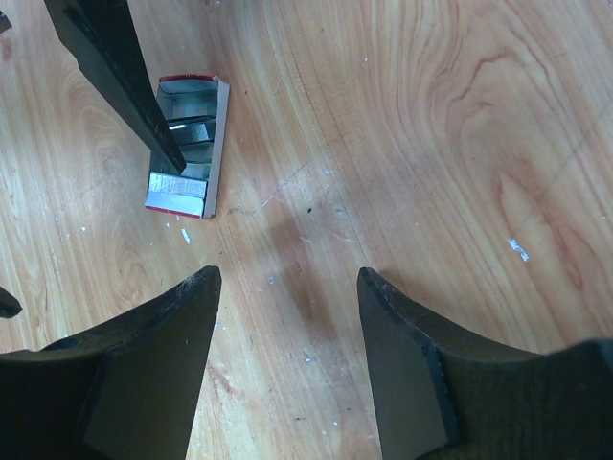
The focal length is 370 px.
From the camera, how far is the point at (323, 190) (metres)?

0.165

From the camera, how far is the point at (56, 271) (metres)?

0.237

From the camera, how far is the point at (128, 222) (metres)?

0.211

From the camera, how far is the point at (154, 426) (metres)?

0.086

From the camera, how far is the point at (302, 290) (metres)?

0.170

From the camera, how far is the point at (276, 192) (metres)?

0.174

